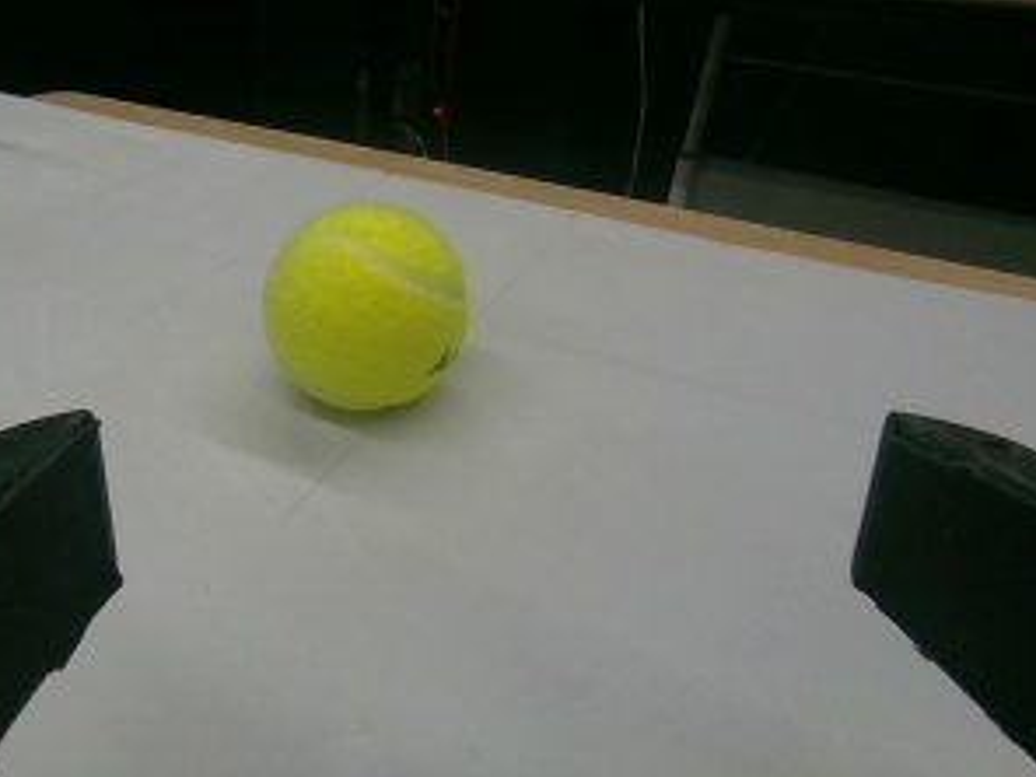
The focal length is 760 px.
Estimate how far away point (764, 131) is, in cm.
143.8
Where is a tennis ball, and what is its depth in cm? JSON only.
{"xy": [365, 281], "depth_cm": 21.8}
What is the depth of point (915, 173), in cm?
135.3
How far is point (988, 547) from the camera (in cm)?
7.3
